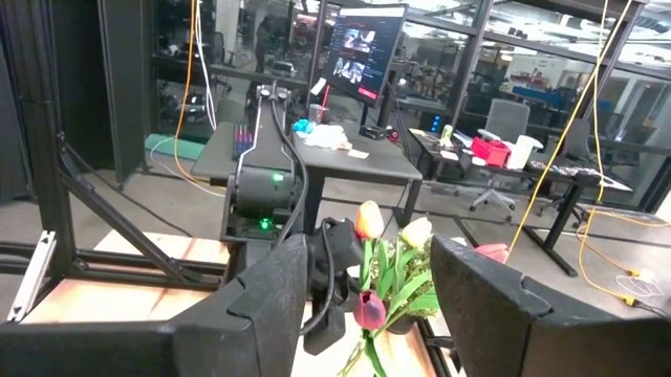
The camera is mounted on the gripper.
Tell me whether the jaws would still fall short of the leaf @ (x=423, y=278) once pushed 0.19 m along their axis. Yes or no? yes
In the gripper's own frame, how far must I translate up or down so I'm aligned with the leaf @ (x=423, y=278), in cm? down 24.3
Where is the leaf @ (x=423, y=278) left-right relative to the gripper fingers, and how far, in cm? right 10.8
